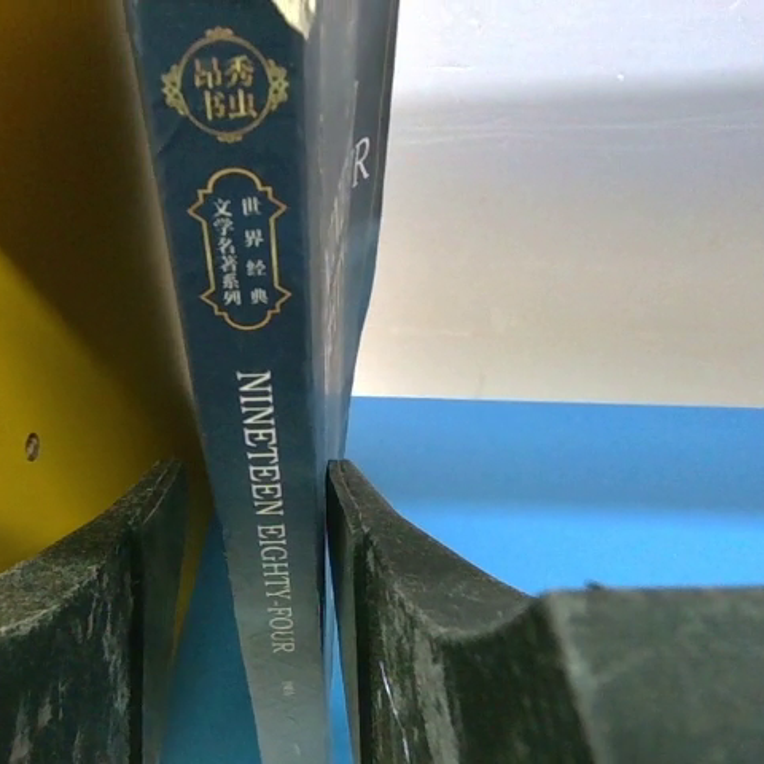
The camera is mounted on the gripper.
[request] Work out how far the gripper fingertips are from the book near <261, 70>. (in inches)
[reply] 3.7
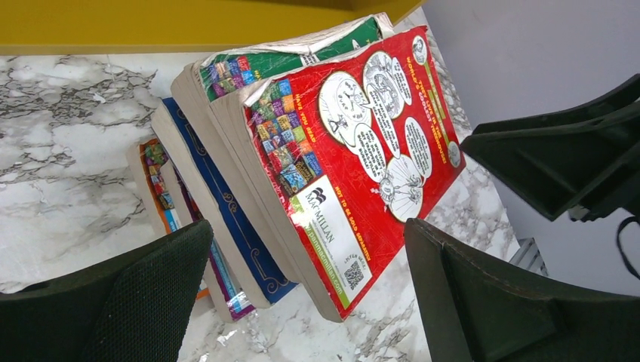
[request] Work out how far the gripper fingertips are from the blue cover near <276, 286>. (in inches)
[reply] 3.4
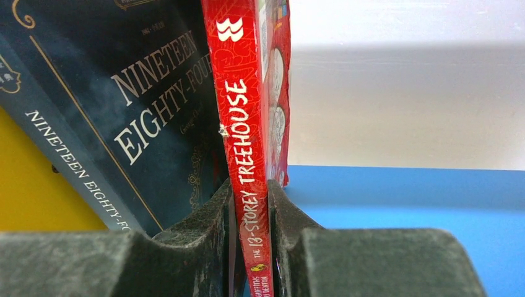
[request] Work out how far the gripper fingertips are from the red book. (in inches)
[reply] 3.6
